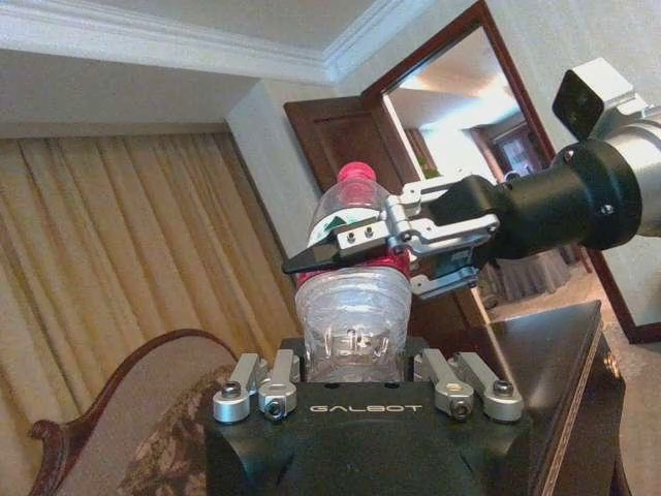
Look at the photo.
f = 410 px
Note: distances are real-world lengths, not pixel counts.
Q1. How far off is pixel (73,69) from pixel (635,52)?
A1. 2.49 m

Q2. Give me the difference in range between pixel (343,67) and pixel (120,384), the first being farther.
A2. 1.29 m

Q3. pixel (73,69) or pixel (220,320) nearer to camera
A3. Pixel (73,69)

